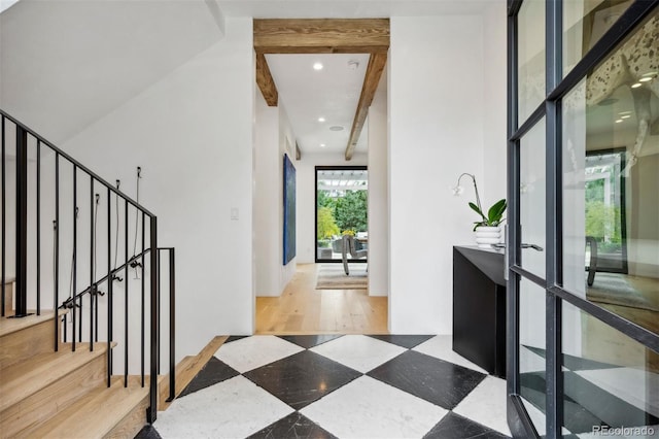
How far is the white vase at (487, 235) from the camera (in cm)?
215.0
